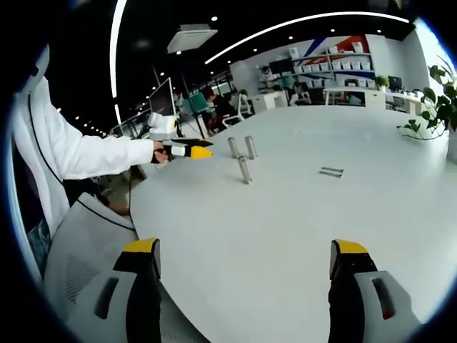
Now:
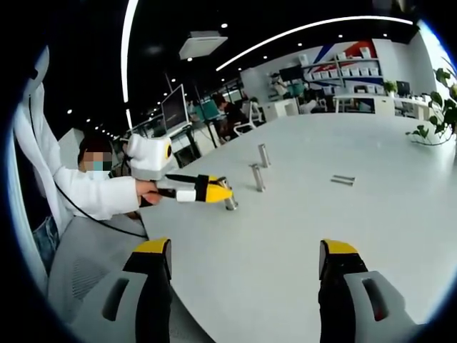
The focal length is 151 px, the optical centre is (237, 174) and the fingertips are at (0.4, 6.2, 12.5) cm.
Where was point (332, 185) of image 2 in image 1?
[320, 178]
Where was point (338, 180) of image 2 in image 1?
[327, 172]
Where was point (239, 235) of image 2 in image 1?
[226, 228]
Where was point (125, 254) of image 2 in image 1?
[115, 251]
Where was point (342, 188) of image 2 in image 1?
[330, 180]
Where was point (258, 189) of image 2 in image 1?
[245, 181]
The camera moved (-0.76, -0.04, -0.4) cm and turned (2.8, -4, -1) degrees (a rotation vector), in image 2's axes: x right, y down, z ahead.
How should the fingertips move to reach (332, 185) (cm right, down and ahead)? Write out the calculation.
In image 1: (320, 178)
Lens distortion: too large to triangulate
Depth ≈ 26.5 cm
Right of the camera ≈ 19.3 cm
Down from the camera ≈ 2.3 cm
Offset = (right, down, depth) − fingertips = (19.3, 2.3, 26.5) − (0.4, 6.2, 12.5) = (18.9, -3.9, 14.0) cm
If I closed now, would that point be between the fingertips? no
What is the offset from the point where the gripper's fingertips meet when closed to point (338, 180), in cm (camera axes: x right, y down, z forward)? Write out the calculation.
In image 1: (327, 172)
Lens distortion: too large to triangulate
Depth ≈ 27.0 cm
Right of the camera ≈ 21.5 cm
Down from the camera ≈ 1.3 cm
Offset = (right, down, depth) − fingertips = (21.5, 1.3, 27.0) − (0.4, 6.2, 12.5) = (21.1, -4.9, 14.5) cm
If I closed now, would that point be between the fingertips? no
